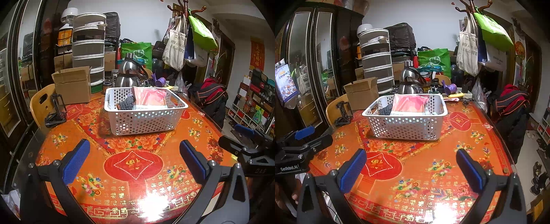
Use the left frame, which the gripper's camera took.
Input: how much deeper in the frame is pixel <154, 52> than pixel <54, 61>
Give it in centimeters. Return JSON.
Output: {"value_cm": 41.6}
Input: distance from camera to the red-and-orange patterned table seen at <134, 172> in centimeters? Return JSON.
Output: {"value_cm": 26.4}
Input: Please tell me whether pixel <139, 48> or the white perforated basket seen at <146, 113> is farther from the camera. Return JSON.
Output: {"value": "pixel <139, 48>"}
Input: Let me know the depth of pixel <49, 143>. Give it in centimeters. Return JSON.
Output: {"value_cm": 29.7}
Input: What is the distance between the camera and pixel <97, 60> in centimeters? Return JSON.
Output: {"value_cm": 62.1}
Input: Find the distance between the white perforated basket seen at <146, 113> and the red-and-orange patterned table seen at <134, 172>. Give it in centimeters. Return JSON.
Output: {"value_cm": 18.3}
